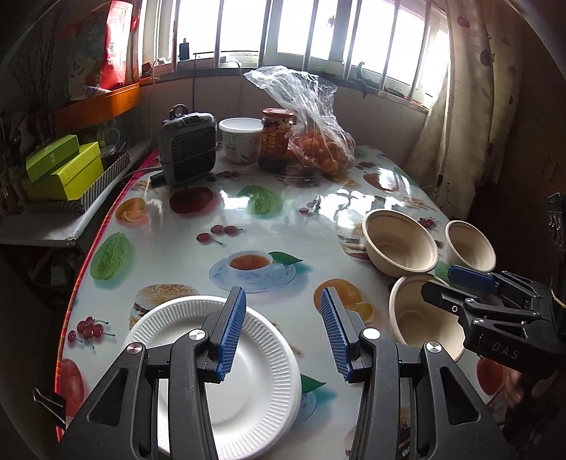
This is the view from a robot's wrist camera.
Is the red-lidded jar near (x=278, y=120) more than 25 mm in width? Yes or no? Yes.
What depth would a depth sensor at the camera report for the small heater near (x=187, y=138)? Approximately 332 mm.
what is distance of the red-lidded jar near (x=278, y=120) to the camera That's 386 mm.
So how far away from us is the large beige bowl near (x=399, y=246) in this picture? That's 327 mm.
